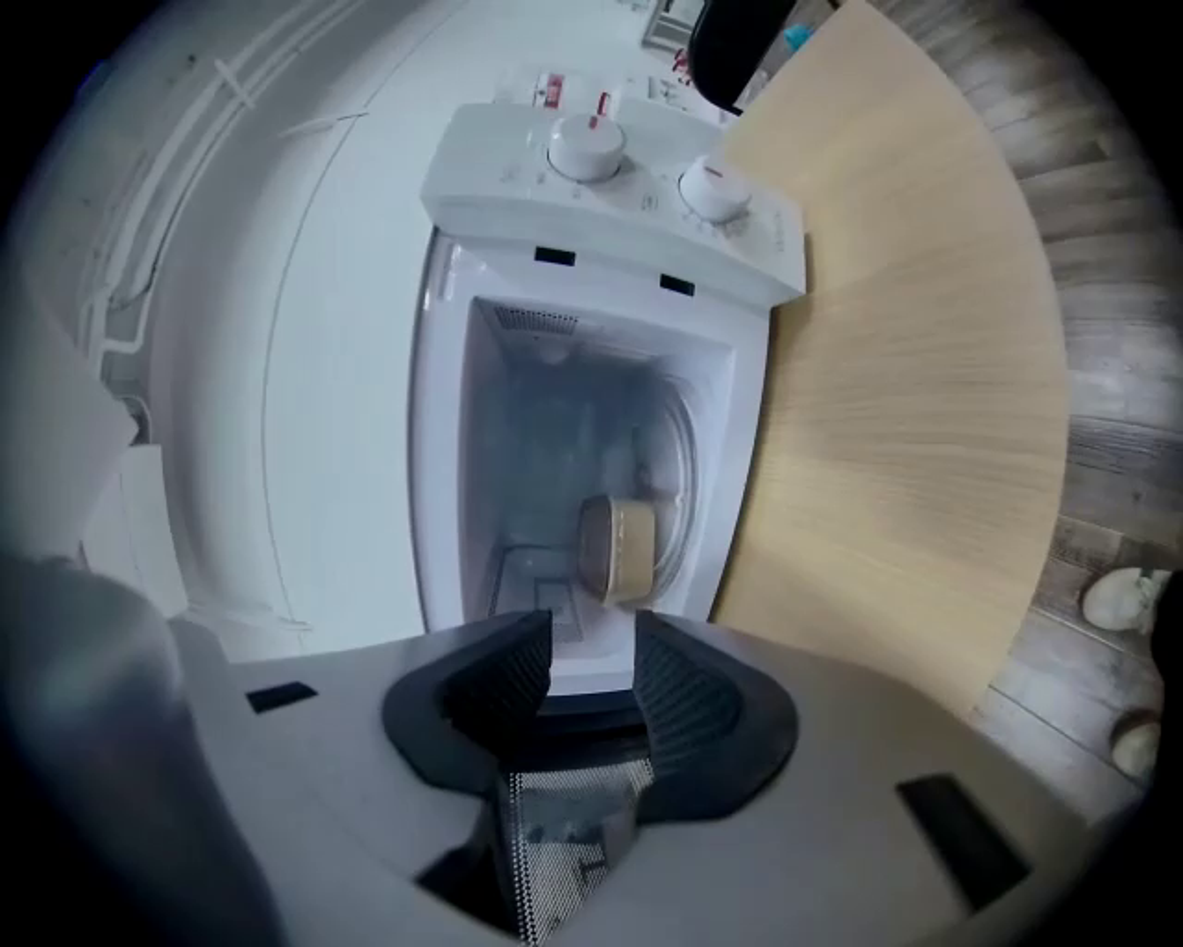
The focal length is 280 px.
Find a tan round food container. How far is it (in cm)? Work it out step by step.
Position in the image: (620, 552)
Opposite edges: (612, 603), (622, 500)
Size in pixels = √((622 - 612)² + (603 - 500)²) = 103 px
Actual size ≈ 10.3 cm
Depth = focal length × actual size / size in pixels = 280 × 10.3 / 103 = 28.0 cm
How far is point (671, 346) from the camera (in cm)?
19.9
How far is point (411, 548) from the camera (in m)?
0.162
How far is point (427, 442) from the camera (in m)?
0.148
